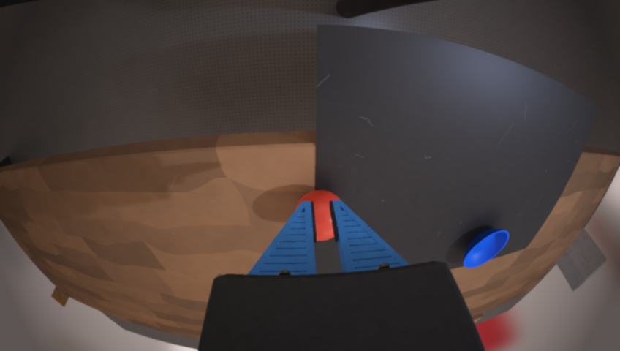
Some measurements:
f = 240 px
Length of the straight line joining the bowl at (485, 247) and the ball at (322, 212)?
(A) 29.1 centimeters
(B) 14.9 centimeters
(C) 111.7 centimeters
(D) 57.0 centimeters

(A)

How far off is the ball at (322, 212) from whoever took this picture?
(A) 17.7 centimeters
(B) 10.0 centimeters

(A)

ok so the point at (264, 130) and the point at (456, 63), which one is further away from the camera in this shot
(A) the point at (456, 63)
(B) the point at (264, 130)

(B)

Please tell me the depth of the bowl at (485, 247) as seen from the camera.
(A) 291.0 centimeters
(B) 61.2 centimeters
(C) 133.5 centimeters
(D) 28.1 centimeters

(D)

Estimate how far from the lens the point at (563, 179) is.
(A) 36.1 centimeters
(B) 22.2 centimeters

(B)

